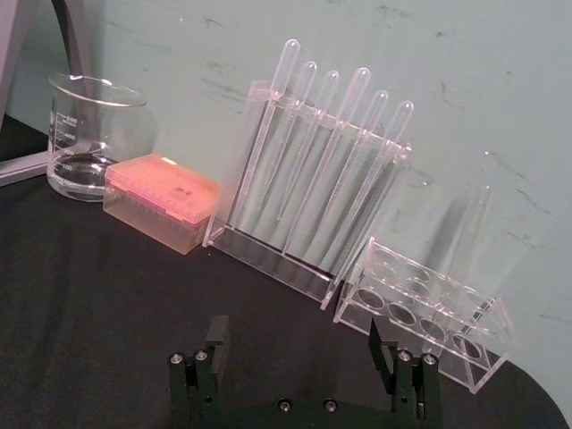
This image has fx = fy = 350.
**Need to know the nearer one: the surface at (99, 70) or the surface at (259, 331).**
the surface at (259, 331)

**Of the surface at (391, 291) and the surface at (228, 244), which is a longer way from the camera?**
the surface at (228, 244)

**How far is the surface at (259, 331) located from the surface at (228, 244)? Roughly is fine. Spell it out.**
thirteen centimetres

